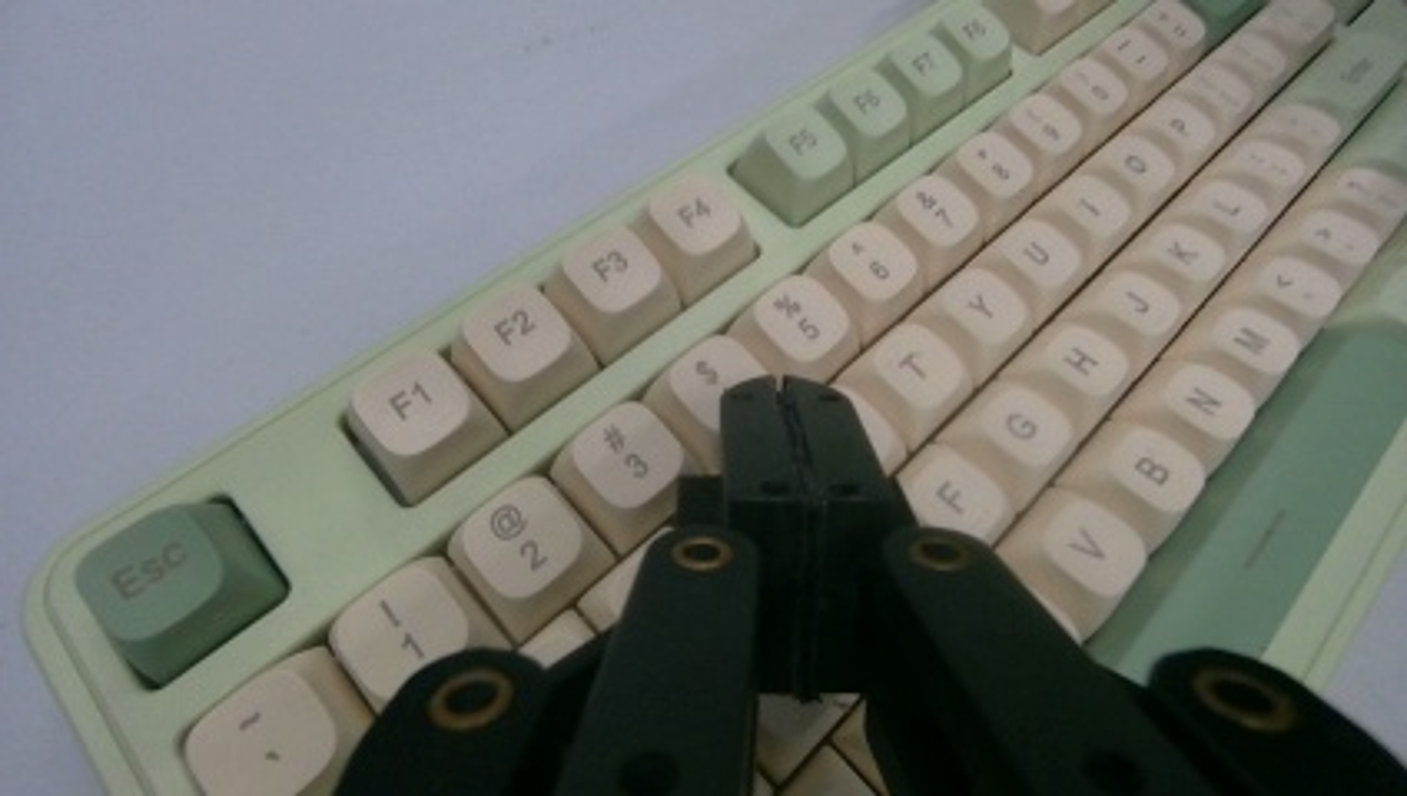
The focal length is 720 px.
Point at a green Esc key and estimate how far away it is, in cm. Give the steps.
Location: (177, 578)
Endpoints: (139, 523), (218, 641)
Size in pixels = sqrt((218 - 139)**2 + (641 - 523)**2) = 142 px
Physical size ~ 1.9 cm
Distance from the camera = focal length * physical size / size in pixels = 720 * 1.9 / 142 = 9.6 cm
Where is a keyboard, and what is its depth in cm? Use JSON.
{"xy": [1046, 233], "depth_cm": 13.9}
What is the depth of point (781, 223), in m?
0.14
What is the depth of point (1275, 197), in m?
0.15
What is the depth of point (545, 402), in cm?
11.6
